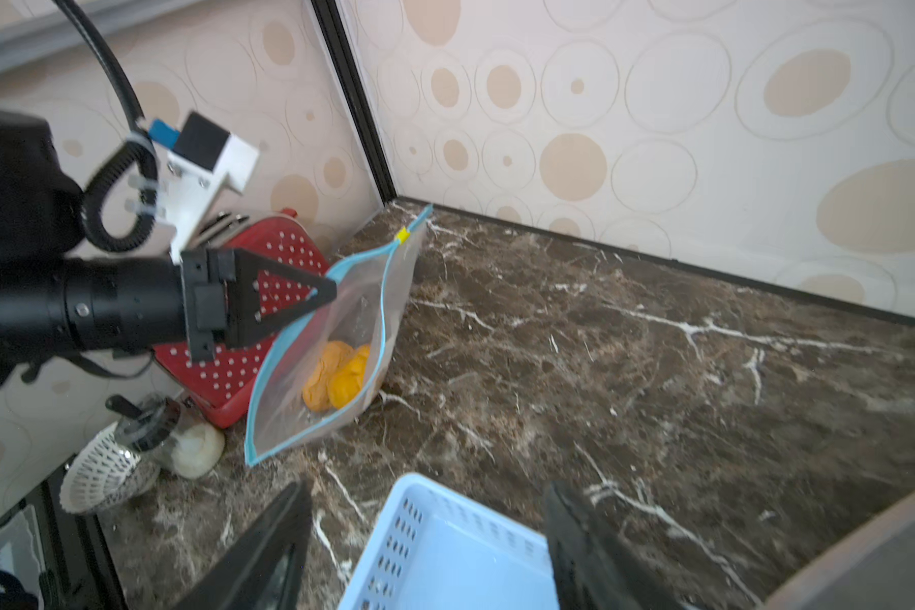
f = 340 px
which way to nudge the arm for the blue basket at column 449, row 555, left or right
right
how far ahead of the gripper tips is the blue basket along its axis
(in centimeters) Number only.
13.2
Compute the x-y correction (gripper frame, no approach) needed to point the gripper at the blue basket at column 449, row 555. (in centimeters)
2.1 to the right, 26.6 down
